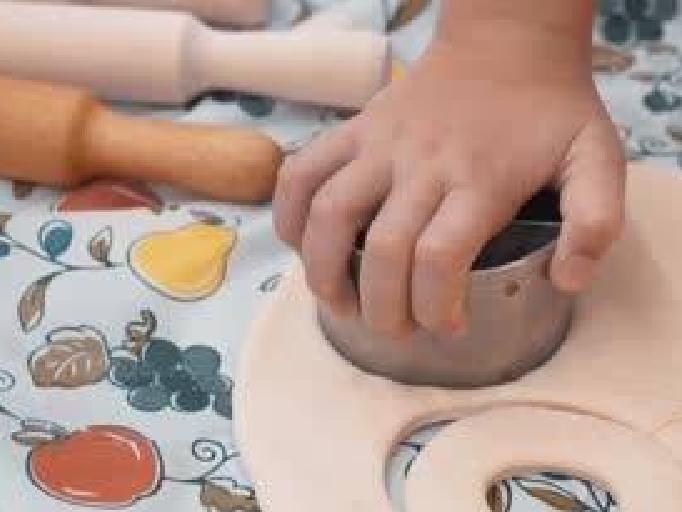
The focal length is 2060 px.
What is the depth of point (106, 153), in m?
0.768
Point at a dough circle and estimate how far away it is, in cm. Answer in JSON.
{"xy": [550, 450], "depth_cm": 66.4}
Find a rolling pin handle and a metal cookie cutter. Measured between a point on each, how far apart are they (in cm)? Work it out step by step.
Rolling pin handle: at (183, 156), depth: about 76.6 cm
Metal cookie cutter: at (490, 308), depth: about 65.9 cm
Gap in the image plane: about 12.4 cm
Depth gap = 76.6 - 65.9 = 10.7 cm
Straight-line distance = sqrt(gap in the image plane^2 + depth gap^2) = sqrt(12.4^2 + 10.7^2) = 16.4 cm
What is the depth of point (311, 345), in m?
0.697
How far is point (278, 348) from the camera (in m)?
0.698
